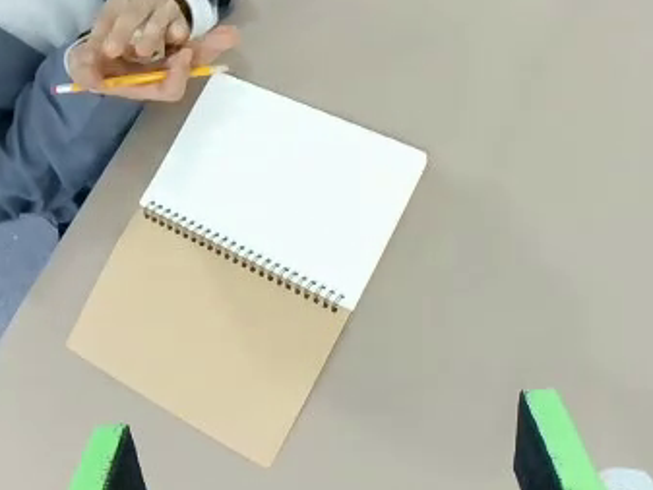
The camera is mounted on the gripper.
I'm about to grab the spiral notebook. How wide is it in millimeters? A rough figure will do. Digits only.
206

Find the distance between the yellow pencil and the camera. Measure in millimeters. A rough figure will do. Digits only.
529

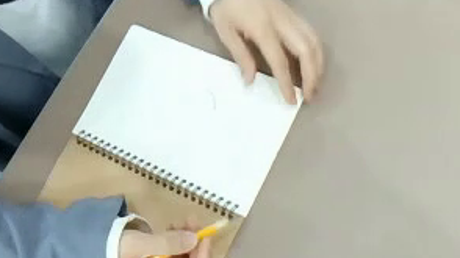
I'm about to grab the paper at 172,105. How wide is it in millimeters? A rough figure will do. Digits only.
137

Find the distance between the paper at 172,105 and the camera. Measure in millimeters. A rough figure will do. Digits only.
592

